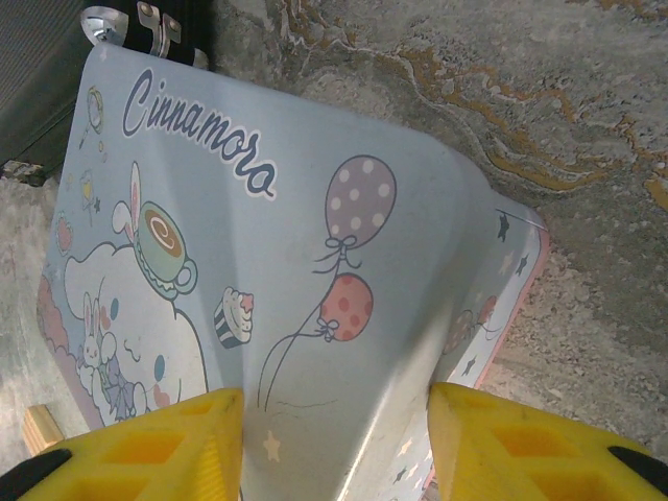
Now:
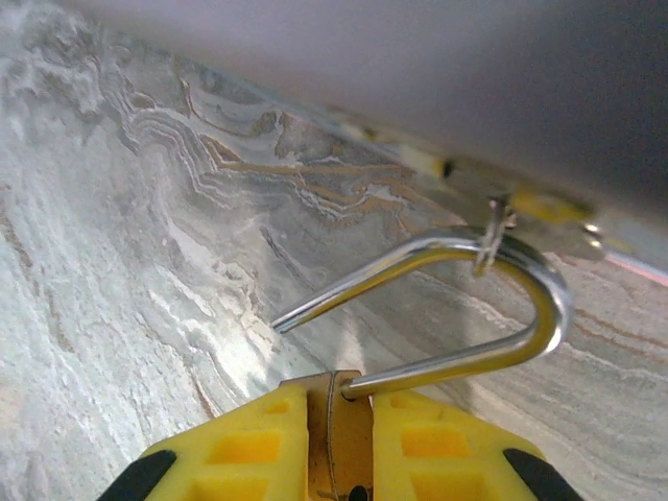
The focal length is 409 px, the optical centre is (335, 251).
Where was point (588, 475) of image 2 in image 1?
out of view
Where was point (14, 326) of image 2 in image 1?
hidden
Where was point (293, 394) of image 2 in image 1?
on the gripper
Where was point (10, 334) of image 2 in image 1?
hidden
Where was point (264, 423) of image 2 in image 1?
on the gripper
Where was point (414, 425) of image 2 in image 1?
on the gripper
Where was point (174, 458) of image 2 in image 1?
on the gripper
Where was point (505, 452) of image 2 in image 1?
on the gripper
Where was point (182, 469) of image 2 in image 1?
on the gripper
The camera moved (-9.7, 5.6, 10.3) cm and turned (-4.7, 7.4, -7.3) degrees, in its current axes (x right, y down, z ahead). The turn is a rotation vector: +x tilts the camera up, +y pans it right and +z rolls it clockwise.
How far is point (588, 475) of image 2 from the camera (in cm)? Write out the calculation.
Same point in image 1: out of view, so can't triangulate
Estimated depth ≈ 7.7 cm
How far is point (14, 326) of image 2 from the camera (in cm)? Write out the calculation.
Same point in image 1: hidden, so can't triangulate
Estimated depth ≈ 20.1 cm
